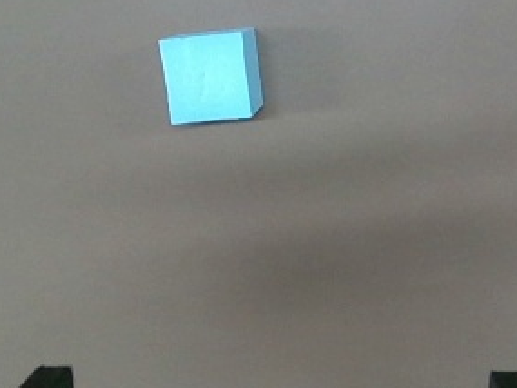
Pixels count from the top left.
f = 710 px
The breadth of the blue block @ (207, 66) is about 3 inches.
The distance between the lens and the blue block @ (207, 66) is 20 inches.
